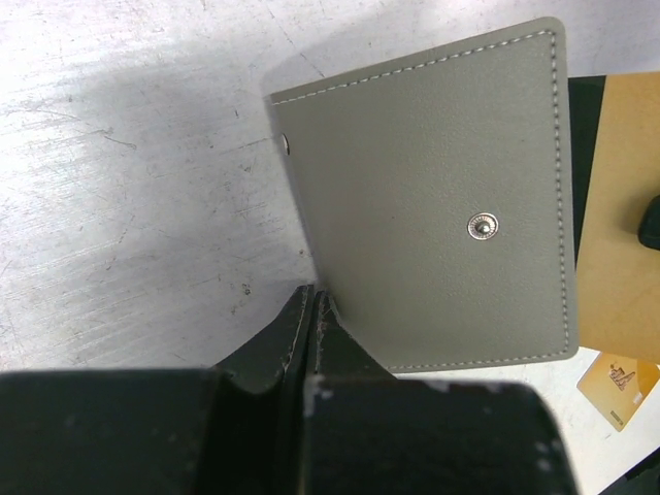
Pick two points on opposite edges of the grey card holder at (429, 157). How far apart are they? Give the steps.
Real size ≈ 10.0 cm
Opposite edges: (414, 54), (497, 364)
Size in pixels = √((497 - 414)² + (364 - 54)²) = 321 px
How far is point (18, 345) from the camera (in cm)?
11.8
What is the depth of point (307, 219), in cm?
14.0
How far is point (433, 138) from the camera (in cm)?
11.1
